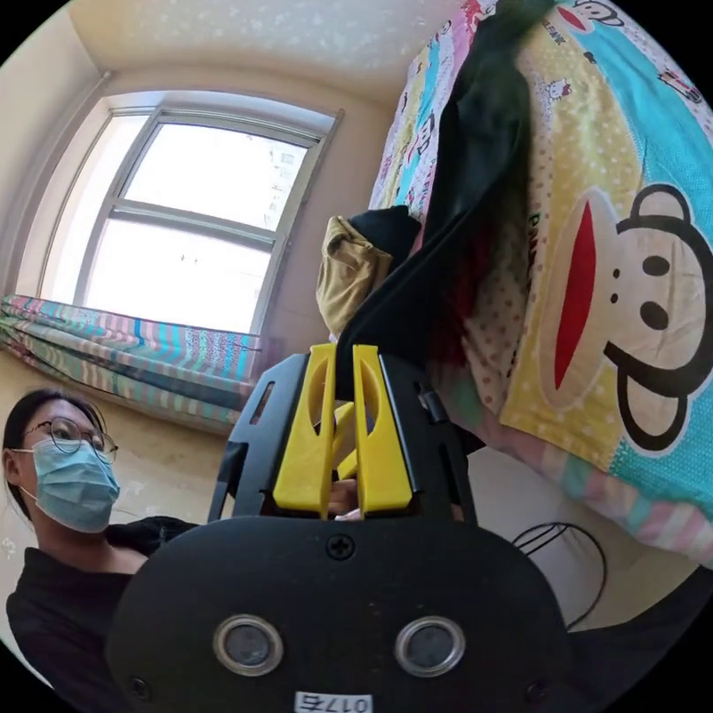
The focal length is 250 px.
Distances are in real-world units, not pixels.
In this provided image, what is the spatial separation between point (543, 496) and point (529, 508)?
7.6cm

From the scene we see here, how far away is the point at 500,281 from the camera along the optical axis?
0.885 ft

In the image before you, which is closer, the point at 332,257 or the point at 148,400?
the point at 332,257

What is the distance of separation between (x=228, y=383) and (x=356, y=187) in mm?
1343

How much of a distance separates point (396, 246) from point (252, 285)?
120.5cm

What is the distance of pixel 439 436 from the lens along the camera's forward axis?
0.076 meters

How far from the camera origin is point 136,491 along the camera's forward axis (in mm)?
694

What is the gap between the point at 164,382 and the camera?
107.1 cm

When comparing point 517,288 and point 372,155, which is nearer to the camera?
point 517,288

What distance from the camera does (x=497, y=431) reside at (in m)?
0.254

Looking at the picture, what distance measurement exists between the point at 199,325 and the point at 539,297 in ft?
5.397

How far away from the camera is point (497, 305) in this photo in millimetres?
272

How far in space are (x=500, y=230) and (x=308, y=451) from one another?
0.348 m

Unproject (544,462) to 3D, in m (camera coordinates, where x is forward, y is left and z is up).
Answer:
(0.192, -0.186, -0.103)

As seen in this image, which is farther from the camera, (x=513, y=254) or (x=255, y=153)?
(x=255, y=153)

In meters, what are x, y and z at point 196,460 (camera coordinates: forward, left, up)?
(1.071, 0.835, -0.548)

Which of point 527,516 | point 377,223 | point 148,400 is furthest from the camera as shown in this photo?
point 148,400

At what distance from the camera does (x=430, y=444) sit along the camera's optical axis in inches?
2.88

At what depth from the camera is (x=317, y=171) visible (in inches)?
48.97

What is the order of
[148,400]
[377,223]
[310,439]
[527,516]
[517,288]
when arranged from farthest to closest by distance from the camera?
1. [148,400]
2. [527,516]
3. [377,223]
4. [517,288]
5. [310,439]

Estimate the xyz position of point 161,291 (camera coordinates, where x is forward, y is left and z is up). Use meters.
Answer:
(1.251, 1.239, 0.419)

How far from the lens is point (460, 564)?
4.0 centimetres

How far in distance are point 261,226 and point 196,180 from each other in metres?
0.614
